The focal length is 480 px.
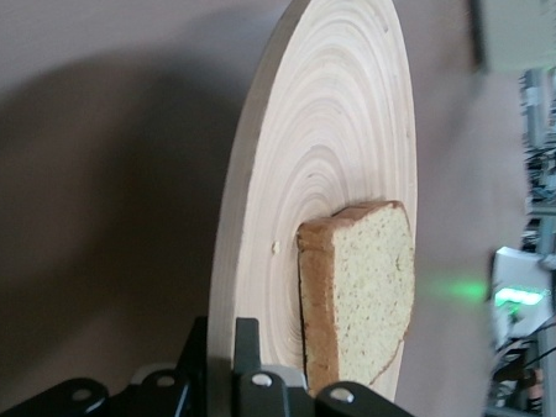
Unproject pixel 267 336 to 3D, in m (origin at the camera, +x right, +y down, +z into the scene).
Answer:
(-0.005, 0.061, 0.233)

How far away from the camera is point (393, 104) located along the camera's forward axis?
1.057ft

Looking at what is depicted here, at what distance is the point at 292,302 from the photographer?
0.865 ft

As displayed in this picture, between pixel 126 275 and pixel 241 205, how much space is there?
0.393 ft

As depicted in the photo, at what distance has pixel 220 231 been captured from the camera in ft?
0.46

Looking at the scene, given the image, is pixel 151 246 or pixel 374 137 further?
pixel 374 137

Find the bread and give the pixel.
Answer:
(367, 288)

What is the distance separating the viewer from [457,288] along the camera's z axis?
842 millimetres

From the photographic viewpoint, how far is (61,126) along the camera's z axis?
0.20m

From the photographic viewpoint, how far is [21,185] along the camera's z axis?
0.618ft

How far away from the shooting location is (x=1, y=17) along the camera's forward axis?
0.588ft

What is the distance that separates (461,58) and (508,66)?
170 millimetres

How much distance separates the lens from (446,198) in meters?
0.77

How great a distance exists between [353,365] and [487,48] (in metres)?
0.86

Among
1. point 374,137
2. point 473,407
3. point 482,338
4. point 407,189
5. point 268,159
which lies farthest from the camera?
point 482,338

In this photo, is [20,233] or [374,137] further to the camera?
[374,137]

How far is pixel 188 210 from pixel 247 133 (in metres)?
0.14

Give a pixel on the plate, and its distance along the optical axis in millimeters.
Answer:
[336, 130], 278 millimeters

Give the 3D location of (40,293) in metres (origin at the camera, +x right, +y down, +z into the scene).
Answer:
(-0.099, 0.035, 0.197)
